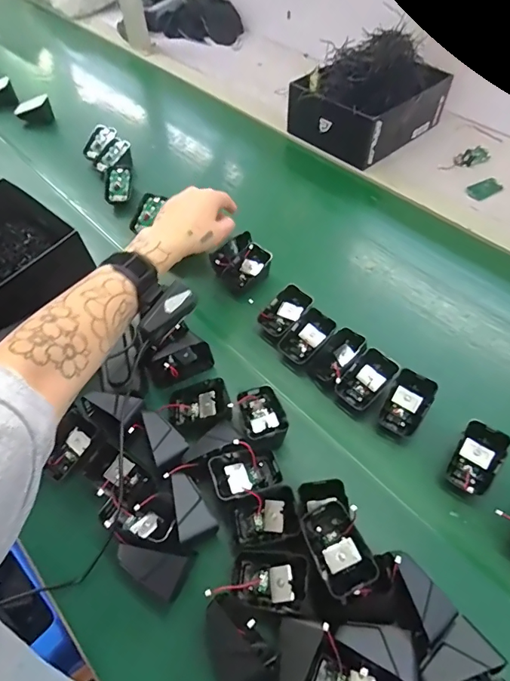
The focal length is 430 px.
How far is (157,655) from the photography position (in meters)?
0.368

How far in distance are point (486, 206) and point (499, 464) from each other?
45.2cm

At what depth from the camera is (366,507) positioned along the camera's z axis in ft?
1.600

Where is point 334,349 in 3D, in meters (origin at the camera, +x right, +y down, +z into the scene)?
(0.096, 0.011, 0.523)

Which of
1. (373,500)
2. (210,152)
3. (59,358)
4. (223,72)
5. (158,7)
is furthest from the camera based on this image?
(210,152)

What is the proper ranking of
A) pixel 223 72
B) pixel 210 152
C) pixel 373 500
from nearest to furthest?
pixel 373 500 → pixel 223 72 → pixel 210 152

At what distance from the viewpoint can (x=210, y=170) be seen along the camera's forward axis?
1.436m

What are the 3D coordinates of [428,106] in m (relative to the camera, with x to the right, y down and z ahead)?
(0.312, -0.422, 0.782)

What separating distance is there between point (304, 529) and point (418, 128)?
0.763 metres

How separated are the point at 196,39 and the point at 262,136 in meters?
0.317

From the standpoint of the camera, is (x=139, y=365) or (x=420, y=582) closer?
(x=420, y=582)

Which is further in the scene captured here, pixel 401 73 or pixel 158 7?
pixel 158 7

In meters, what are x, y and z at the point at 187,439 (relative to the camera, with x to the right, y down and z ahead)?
(-0.072, 0.106, 0.464)

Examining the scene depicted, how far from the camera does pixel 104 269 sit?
0.426 metres

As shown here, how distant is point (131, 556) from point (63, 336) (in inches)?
7.98

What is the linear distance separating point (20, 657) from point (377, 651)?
0.253 metres

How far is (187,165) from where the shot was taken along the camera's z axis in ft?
4.628

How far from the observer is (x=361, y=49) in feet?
2.330

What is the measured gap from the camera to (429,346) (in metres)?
0.547

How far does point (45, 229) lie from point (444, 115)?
30.09 inches

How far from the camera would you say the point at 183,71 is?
3.357 feet

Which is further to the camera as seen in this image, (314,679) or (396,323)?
(396,323)

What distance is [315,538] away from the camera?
0.386m
